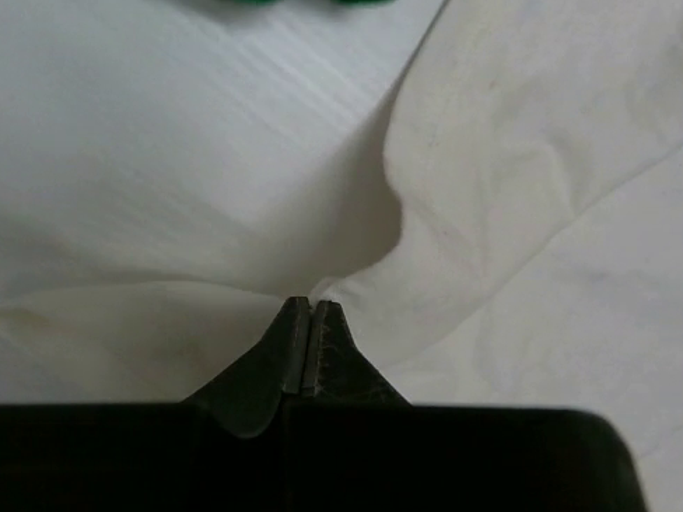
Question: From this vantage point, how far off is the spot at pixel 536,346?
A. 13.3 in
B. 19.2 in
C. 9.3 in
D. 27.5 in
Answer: C. 9.3 in

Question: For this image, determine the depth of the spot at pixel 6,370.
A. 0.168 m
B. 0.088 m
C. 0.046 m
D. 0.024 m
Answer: A. 0.168 m

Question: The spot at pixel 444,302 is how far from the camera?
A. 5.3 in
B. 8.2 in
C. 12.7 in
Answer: B. 8.2 in

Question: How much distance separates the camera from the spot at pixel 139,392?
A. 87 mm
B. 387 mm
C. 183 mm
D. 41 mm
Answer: C. 183 mm

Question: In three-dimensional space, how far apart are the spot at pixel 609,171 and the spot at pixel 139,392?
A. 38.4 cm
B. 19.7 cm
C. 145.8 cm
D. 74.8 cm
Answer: B. 19.7 cm

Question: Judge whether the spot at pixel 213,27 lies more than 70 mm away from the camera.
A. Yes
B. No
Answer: A. Yes

